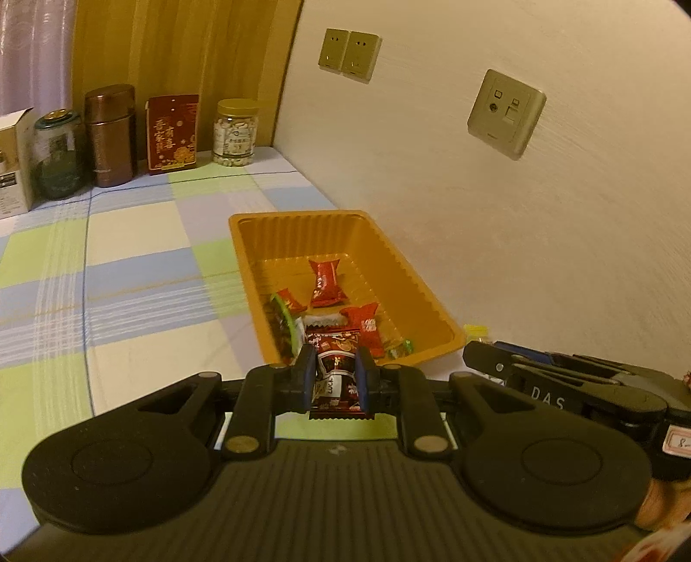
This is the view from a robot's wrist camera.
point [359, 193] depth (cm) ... 57.7
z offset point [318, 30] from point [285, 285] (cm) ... 11.7
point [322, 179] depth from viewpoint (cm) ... 66.4
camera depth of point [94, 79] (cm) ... 43.2
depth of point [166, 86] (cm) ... 54.7
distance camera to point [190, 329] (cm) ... 35.0
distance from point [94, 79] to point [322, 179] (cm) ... 56.2
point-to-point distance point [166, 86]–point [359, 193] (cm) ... 49.2
